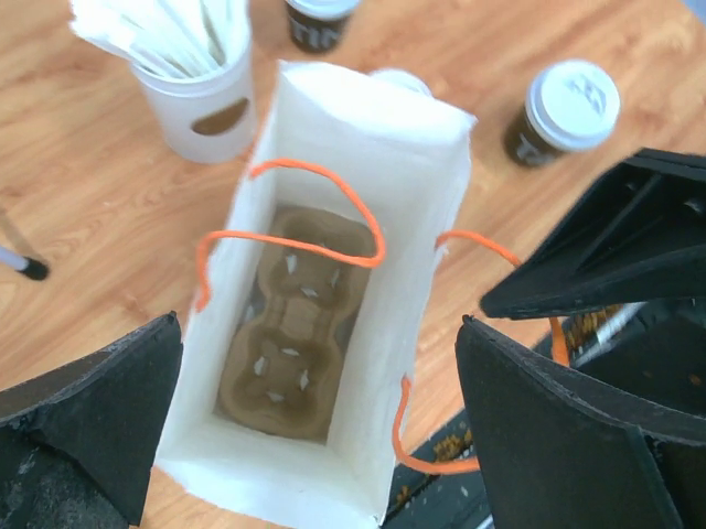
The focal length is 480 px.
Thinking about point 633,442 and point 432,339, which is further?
point 432,339

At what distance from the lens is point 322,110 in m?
0.281

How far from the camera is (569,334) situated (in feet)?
1.815

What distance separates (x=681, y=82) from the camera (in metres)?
0.628

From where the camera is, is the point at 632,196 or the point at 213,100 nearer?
the point at 632,196

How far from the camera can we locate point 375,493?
0.236 meters

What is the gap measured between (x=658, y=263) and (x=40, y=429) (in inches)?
6.56

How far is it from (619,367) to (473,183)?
1.212 ft

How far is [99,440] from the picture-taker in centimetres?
8.9

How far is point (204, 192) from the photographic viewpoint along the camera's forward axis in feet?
1.656

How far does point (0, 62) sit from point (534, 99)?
0.569 metres

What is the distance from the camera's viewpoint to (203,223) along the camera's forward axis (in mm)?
498

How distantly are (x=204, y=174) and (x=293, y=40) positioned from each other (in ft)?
0.615

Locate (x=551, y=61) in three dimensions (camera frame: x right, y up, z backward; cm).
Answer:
(24.4, 25.2, -60.5)

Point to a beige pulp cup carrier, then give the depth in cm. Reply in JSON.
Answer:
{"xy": [293, 320], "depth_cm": 44.9}

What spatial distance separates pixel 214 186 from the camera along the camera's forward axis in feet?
1.665

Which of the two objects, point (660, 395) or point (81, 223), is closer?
point (660, 395)

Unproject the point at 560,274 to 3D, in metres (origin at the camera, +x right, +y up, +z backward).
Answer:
(0.079, -0.004, -0.187)
